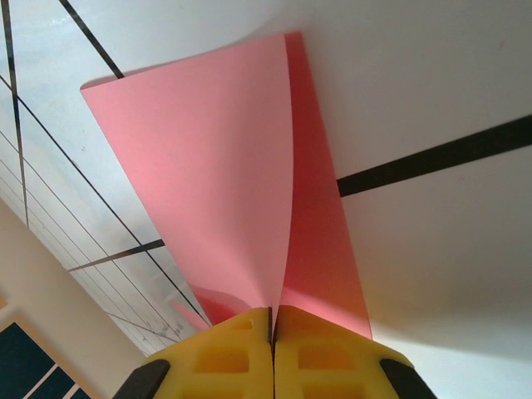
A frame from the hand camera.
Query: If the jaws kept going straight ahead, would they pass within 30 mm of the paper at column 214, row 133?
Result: No.
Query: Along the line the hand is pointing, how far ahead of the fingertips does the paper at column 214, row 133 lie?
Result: 12 mm.
